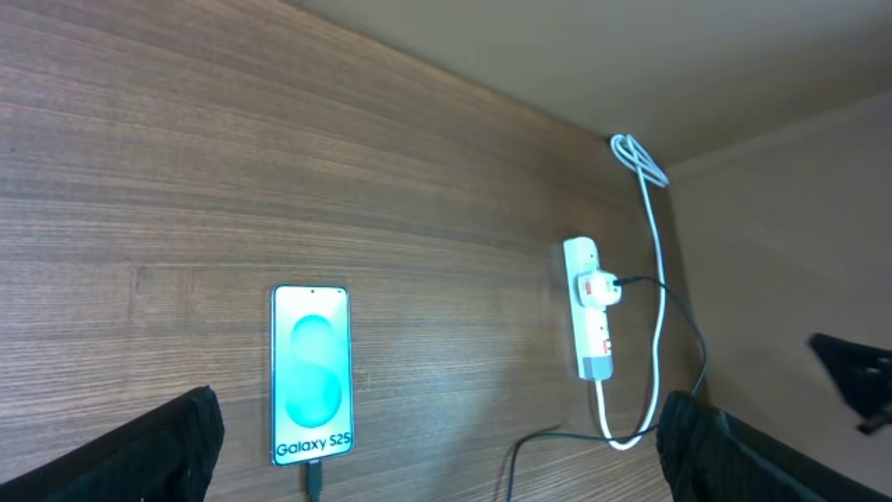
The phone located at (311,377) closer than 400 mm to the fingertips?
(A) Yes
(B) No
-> (A) Yes
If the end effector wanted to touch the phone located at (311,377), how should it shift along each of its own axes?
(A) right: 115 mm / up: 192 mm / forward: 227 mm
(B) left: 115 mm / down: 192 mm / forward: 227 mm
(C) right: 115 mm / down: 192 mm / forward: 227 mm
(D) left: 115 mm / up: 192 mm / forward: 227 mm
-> (B) left: 115 mm / down: 192 mm / forward: 227 mm
